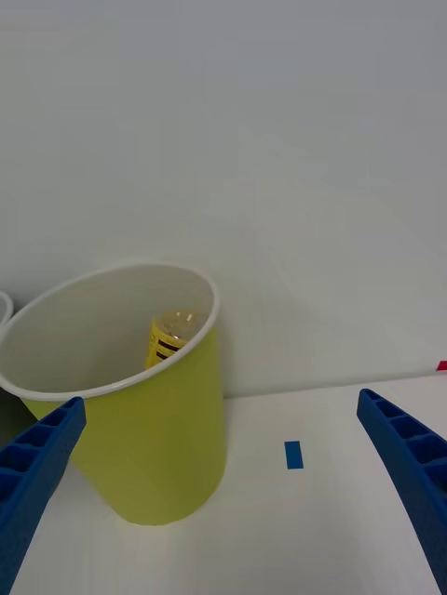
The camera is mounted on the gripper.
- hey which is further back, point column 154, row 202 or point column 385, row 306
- Point column 385, row 306.
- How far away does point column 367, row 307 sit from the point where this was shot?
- The depth is 457mm.
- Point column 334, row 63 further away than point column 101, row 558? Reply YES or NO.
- NO
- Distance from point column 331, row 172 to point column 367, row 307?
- Roughly 180mm.
